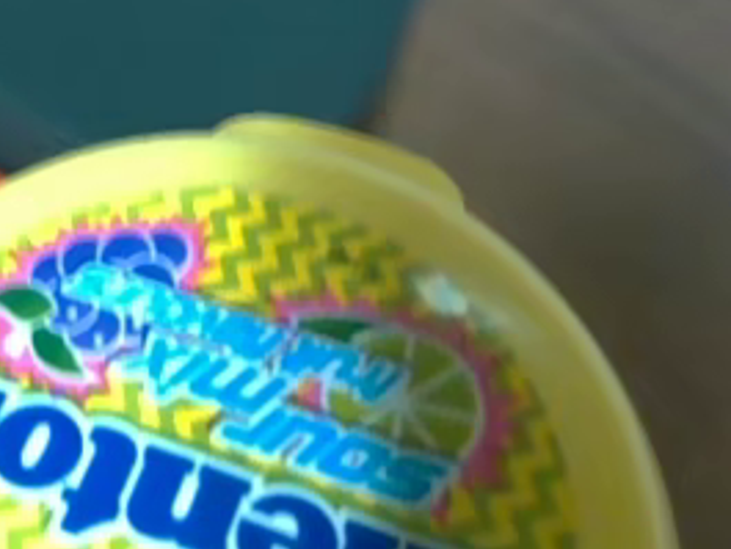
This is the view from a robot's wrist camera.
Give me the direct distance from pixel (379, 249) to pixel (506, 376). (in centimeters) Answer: approximately 1.4 cm
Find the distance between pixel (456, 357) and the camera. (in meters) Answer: approximately 0.072 m
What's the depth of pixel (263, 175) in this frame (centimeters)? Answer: approximately 7.8 cm
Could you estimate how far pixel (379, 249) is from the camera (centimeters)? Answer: approximately 7.6 cm
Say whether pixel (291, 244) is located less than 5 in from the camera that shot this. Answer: yes
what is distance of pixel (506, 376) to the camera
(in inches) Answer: approximately 2.8 in
